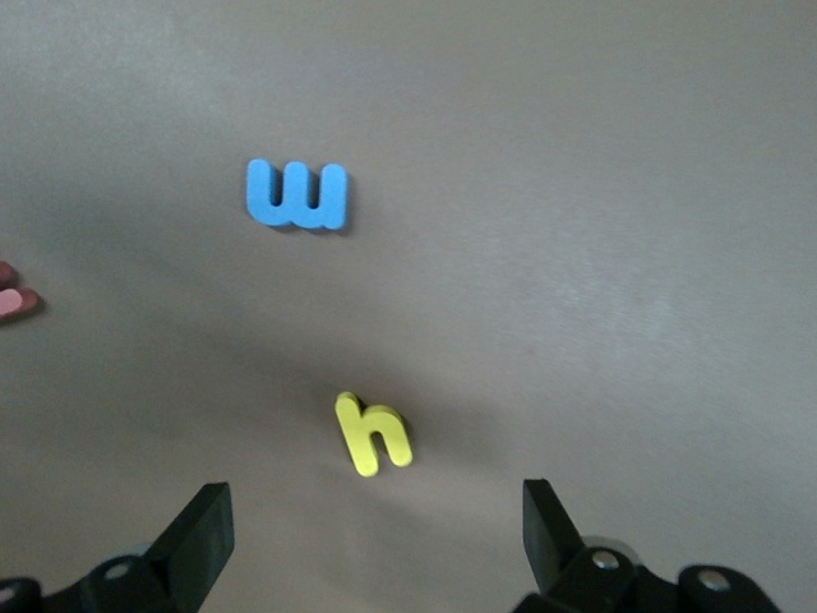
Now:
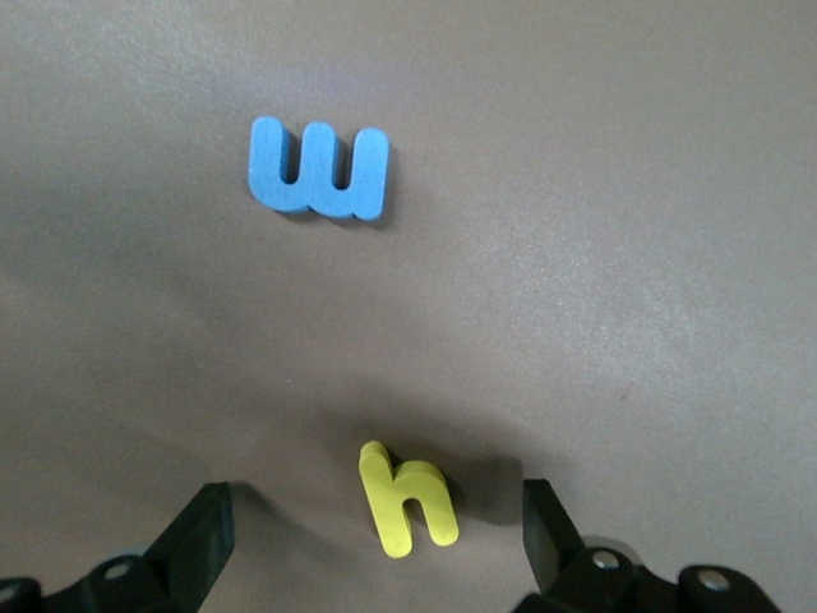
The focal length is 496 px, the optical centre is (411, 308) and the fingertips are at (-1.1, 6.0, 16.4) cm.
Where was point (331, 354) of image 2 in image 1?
[312, 328]
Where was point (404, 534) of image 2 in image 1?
[371, 458]
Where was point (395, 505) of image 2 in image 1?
[363, 436]
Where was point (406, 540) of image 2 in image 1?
[373, 463]
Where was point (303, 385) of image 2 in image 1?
[290, 350]
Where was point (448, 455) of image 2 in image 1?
[403, 398]
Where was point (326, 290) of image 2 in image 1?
[306, 281]
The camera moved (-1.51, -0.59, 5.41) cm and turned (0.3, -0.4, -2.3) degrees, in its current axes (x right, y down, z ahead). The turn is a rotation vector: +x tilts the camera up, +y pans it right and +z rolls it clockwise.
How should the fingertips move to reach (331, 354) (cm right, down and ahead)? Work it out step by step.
Same point in image 1: (312, 328)
Lens distortion: small
Corrected for the turn = (312, 328) rotated by (-0.3, 0.4, 2.3) degrees = (315, 327)
Shift in y = 327 - 354 = -27 px
Pixels from centre = 327 - 308 = 19 px
Depth = (focal length * move down - pixels from centre * move ahead) / shift = (496 * (-0.59) - 19 * 5.41) / (-27) = (-292.64 - 102.79) / (-27) = -395.43 / (-27) = 14.6 cm
Right of the camera = (x - centre x) * depth / focal length = (331 - 411) * 14.6 / 496 = -2.4 cm
Down from the camera = (y - centre y) * depth / focal length = (354 - 308) * 14.6 / 496 = 1.4 cm
Offset = (right, down, depth) - fingertips = (-2.4, 1.4, 14.6) - (-1.1, 6.0, 16.4) = (-1.3, -4.6, -1.8) cm
Between the fingers? no
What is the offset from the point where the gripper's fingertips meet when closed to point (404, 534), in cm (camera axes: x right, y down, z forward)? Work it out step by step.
Same point in image 1: (371, 458)
Lens distortion: small
Corrected for the turn = (371, 458) rotated by (-0.3, 0.4, 2.3) degrees = (368, 459)
Shift in y = 459 - 534 = -75 px
Pixels from centre = 459 - 308 = 151 px
Depth = (focal length * move down - pixels from centre * move ahead) / shift = (496 * (-0.59) - 151 * 5.41) / (-75) = (-292.64 - 816.91) / (-75) = -1109.55 / (-75) = 14.8 cm
Right of the camera = (x - centre x) * depth / focal length = (404 - 411) * 14.8 / 496 = -0.2 cm
Down from the camera = (y - centre y) * depth / focal length = (534 - 308) * 14.8 / 496 = 6.7 cm
Offset = (right, down, depth) - fingertips = (-0.2, 6.7, 14.8) - (-1.1, 6.0, 16.4) = (0.9, 0.7, -1.6) cm
Between the fingers? yes
